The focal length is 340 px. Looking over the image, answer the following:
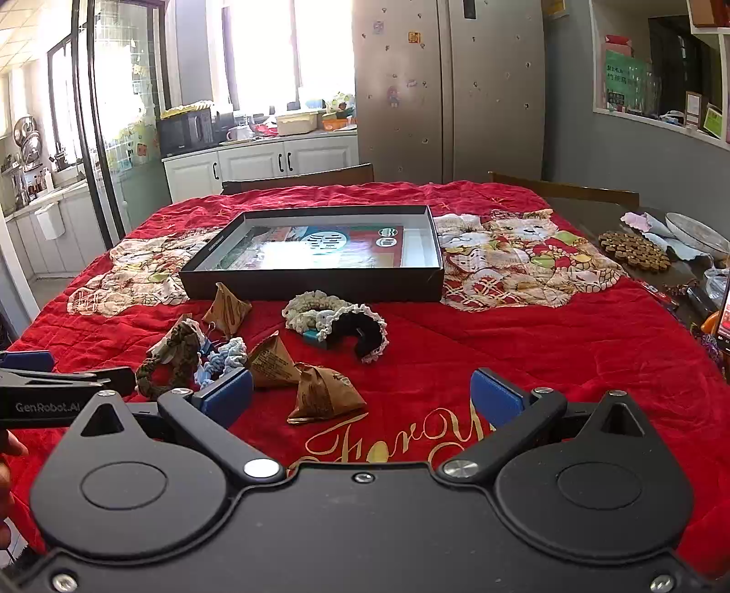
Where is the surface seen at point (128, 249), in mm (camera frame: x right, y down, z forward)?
(-473, -76, 564)

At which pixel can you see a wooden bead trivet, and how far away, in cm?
[634, 251], 45.7 cm

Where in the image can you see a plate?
(696,233)

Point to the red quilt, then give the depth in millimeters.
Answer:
(547,356), 274 millimeters

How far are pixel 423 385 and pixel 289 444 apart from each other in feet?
0.376

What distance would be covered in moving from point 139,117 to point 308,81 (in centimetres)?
120.7

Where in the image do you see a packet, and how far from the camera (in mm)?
(323, 397), 230 mm

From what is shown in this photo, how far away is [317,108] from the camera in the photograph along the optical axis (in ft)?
6.274

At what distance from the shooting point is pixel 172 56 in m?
1.781

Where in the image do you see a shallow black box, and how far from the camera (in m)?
(314, 256), 0.465 m

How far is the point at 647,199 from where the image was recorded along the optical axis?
786 millimetres

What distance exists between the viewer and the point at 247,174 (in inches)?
75.58

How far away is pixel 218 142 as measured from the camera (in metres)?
1.892

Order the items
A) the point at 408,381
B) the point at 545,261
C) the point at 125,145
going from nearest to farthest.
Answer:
the point at 408,381, the point at 545,261, the point at 125,145

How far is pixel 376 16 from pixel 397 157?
69.0cm

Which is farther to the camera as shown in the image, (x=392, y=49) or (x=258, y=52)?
(x=258, y=52)

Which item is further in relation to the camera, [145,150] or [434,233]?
[145,150]

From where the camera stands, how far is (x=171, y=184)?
1.998m

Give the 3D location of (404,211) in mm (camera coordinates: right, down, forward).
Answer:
(66, -120, 531)

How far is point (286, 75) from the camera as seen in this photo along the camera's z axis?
2003 mm

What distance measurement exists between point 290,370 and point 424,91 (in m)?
1.446

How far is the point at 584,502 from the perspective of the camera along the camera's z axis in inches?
1.55
